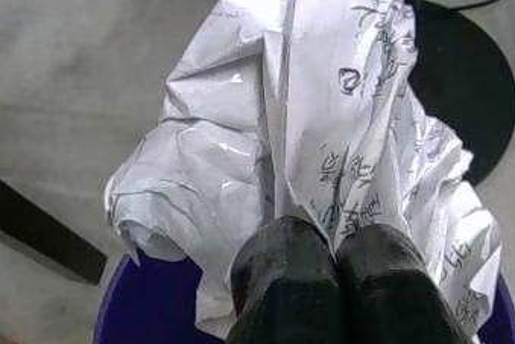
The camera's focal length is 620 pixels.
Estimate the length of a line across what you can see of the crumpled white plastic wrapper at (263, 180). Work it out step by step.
Physical size ≈ 7.1 cm
Endpoints: (121, 240), (424, 114)
Apparent size = √((424 - 121)² + (240 - 114)²) = 328 px
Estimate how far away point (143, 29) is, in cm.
82.8
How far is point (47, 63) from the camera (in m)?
0.83
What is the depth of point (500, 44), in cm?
74.8
